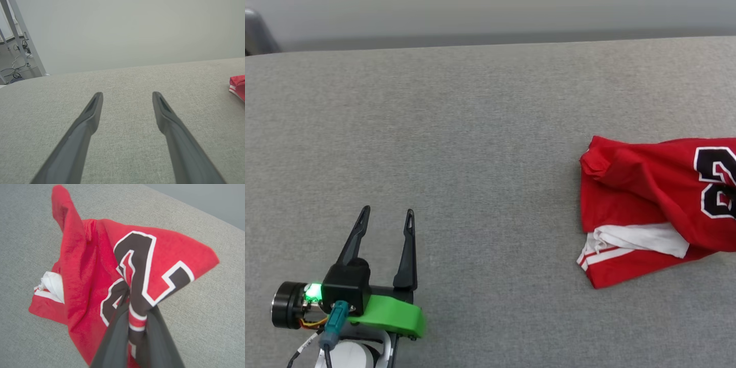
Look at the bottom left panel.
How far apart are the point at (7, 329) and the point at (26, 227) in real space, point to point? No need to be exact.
About 19 centimetres
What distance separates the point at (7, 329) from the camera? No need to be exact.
About 21 centimetres
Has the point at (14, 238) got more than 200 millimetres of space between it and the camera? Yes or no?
Yes
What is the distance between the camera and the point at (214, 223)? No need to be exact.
About 29 centimetres
